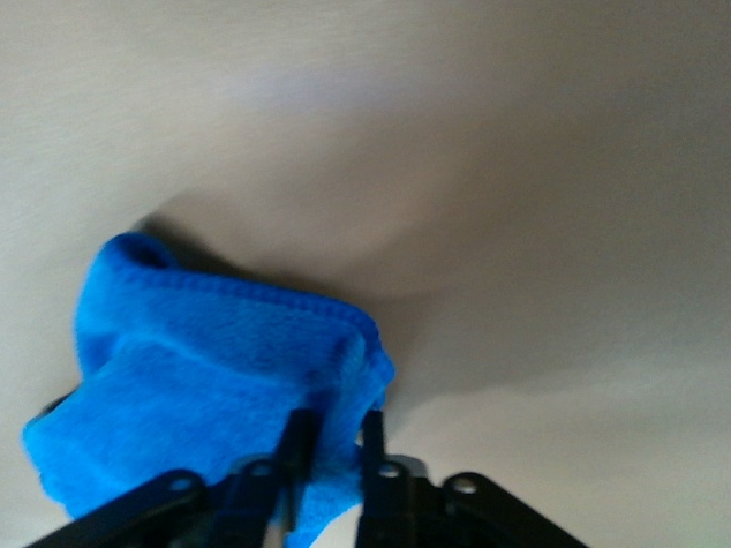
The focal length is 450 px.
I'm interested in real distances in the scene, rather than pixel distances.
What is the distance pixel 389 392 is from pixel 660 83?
12.2 centimetres

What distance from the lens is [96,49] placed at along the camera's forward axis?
0.10 m

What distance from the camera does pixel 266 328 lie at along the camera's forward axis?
0.427ft

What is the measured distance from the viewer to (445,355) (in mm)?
145

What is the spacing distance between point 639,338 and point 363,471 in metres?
0.09

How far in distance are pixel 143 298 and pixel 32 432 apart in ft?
0.28

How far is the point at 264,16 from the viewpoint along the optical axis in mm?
88

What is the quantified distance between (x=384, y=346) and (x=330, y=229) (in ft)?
0.16

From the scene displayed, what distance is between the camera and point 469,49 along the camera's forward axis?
0.09 metres

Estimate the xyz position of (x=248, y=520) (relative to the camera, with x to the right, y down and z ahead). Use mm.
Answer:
(-24, 51, 91)

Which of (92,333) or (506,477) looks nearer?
(92,333)

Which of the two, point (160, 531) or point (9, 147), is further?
point (9, 147)

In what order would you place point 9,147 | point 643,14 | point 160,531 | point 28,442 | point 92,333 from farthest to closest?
point 28,442 > point 92,333 > point 9,147 > point 160,531 > point 643,14

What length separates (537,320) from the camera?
0.13m

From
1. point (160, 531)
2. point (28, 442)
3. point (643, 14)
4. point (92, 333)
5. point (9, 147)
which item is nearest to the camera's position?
point (643, 14)

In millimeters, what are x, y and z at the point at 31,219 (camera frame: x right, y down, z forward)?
(-103, -17, 137)

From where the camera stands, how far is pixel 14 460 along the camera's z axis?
0.918 feet

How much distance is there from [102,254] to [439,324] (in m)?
0.10

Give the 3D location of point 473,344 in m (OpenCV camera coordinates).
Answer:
(0.034, 0.022, 0.139)

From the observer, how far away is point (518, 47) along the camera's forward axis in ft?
0.27

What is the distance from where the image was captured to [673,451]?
158mm

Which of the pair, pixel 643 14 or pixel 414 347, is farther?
pixel 414 347

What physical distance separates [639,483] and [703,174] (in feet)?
0.46
